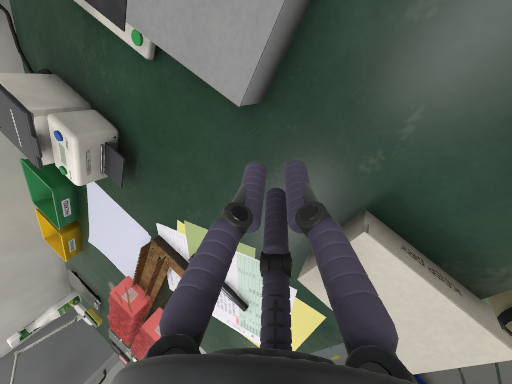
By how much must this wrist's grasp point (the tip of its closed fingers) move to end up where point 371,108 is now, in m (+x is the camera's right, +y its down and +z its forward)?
(0.089, -0.071, 0.054)

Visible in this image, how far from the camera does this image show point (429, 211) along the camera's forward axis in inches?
7.68

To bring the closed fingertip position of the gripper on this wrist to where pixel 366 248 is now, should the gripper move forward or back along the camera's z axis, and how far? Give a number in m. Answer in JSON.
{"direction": "forward", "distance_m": 0.059}

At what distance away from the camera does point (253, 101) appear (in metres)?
0.21

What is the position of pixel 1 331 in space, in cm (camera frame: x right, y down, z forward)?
(-121.3, 66.5, 100.4)

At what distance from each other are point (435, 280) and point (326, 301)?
0.10 meters

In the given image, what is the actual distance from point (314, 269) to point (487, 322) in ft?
0.47

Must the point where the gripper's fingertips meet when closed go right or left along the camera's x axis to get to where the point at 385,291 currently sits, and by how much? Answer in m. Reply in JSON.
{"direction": "right", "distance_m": 0.109}

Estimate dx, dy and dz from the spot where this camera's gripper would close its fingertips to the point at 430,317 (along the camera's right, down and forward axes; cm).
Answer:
(14.2, 11.3, 5.7)

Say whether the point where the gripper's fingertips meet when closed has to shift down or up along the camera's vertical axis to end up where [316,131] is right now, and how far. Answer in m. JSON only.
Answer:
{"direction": "up", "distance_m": 0.059}

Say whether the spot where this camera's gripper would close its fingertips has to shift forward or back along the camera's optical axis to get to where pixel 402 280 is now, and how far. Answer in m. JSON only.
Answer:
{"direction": "forward", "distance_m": 0.055}

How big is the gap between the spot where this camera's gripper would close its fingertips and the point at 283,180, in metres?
0.13

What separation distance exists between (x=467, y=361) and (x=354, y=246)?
140mm

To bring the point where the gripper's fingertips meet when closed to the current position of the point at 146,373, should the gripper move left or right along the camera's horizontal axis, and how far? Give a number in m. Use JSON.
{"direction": "left", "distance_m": 0.031}

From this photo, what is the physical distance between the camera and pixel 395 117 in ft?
0.59

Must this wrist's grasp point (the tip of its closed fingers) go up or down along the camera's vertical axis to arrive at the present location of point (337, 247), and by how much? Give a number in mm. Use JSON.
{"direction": "down", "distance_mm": 21}

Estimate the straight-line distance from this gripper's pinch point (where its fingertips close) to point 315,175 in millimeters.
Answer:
118

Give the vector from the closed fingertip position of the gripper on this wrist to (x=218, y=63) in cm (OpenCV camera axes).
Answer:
(-4.5, -11.0, 5.4)

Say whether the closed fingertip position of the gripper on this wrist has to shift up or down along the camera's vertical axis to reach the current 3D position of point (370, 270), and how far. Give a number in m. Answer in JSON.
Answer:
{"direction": "down", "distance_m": 0.075}

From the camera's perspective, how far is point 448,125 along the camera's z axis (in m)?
0.17
